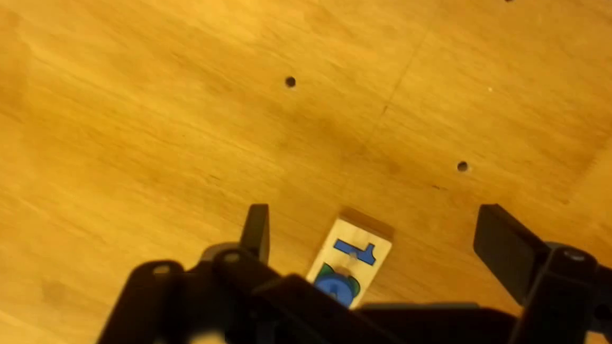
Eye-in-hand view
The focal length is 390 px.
**The surface at (x=238, y=93) is how far from the camera (m)?**
0.333

**Please report the distance between the lens and the surface at (x=153, y=329). Report lengths in m.**
0.084

**Estimate depth: the surface at (x=341, y=86). Report lengths in m.**
0.318

**depth of the surface at (x=154, y=166)
Report lengths in m.**
0.365

**How far off is the surface at (x=256, y=18) from whoever took this picture (m)?**
0.316

**So how far away from us is the surface at (x=197, y=180) in this picture (m)?**
0.361

**What's the distance to the surface at (x=356, y=248) from the camera position (m)?**
0.347

**What is the distance between the surface at (x=256, y=18) and the surface at (x=153, y=329), measured point to point (m)?**
0.281

